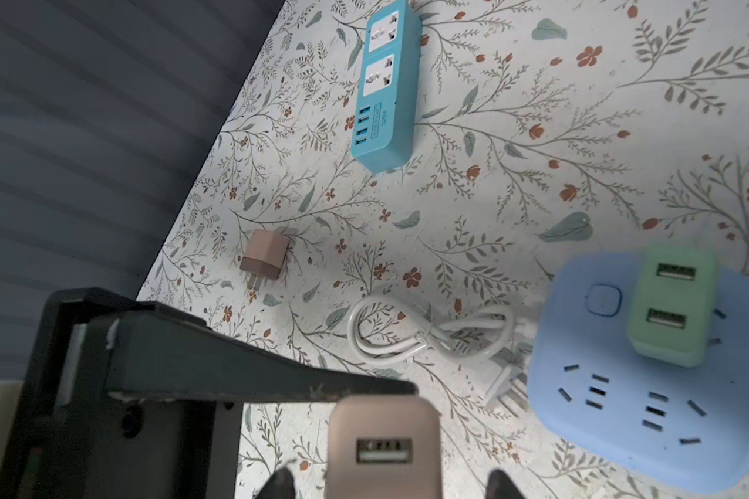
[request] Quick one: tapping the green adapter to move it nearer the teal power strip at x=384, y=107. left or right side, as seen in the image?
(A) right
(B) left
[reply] (A)
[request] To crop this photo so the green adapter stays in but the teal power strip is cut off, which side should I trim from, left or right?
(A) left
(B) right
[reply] (A)
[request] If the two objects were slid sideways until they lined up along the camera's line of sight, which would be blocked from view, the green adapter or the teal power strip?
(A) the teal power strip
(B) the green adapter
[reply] (A)
